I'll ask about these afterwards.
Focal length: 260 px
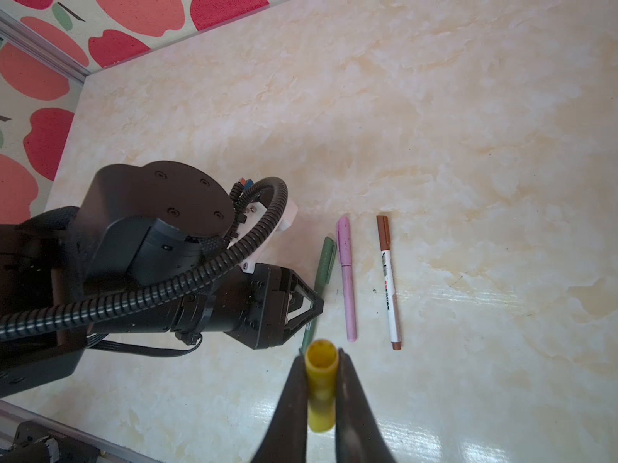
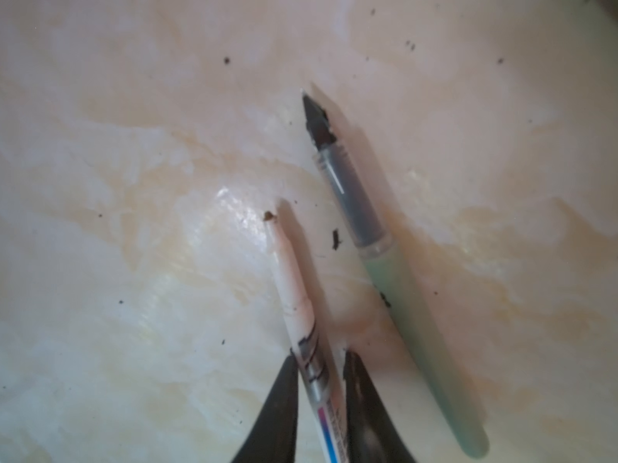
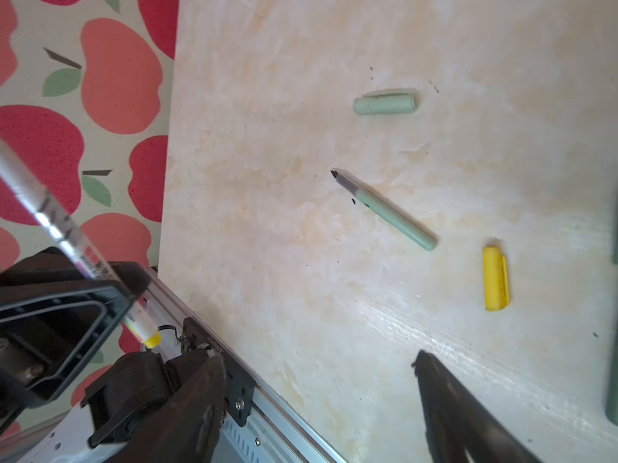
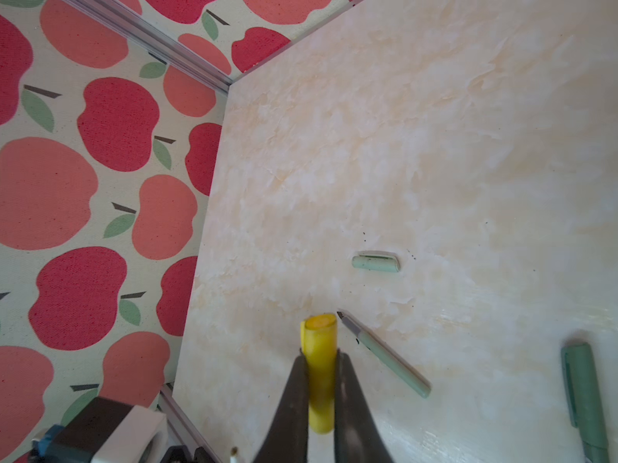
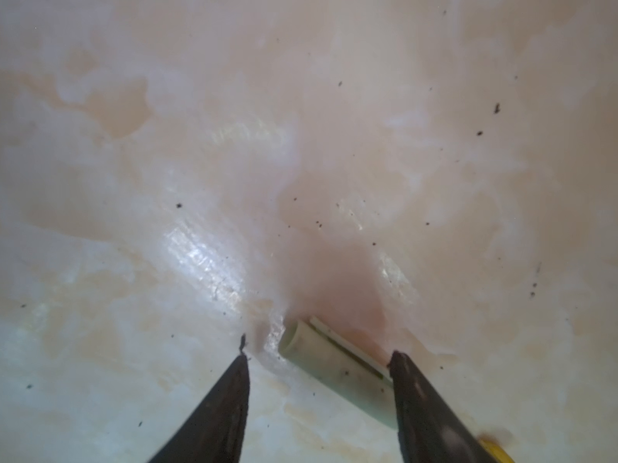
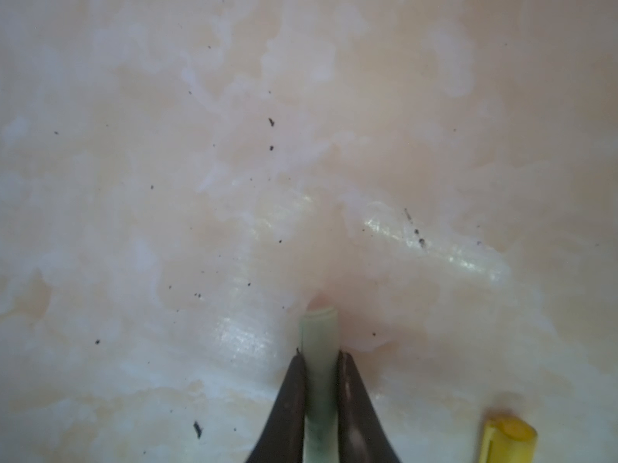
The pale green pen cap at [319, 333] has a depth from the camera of 9.6 centimetres.
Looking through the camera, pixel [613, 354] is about 9.2 centimetres away.
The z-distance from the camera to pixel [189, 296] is 10.8 centimetres.
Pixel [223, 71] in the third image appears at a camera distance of 40.1 centimetres.
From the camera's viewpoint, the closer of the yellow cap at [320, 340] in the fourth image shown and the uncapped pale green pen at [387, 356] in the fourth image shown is the yellow cap.
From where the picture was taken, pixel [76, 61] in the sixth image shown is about 10.3 centimetres away.
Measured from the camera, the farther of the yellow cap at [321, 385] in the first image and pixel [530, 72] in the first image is pixel [530, 72] in the first image.
